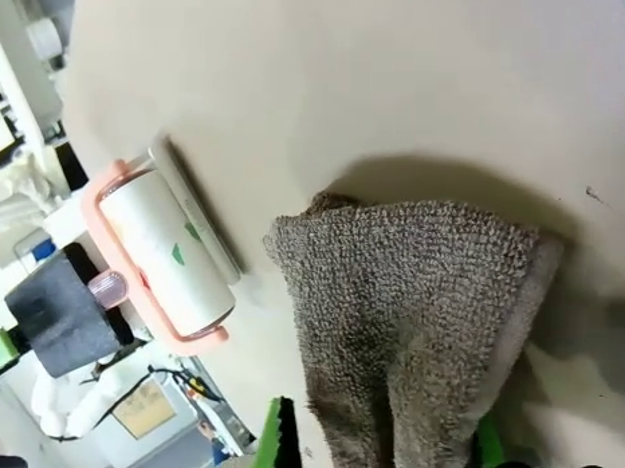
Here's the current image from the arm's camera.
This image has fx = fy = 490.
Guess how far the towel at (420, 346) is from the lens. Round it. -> 0.11 metres.
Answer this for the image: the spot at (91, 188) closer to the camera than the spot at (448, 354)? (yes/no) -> No.
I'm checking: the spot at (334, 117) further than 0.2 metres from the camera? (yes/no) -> No.
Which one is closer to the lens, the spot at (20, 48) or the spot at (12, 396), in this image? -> The spot at (20, 48).
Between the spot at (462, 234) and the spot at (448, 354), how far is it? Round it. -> 0.03 metres.
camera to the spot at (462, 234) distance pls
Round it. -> 0.11 metres.
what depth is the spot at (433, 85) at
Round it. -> 0.12 metres.
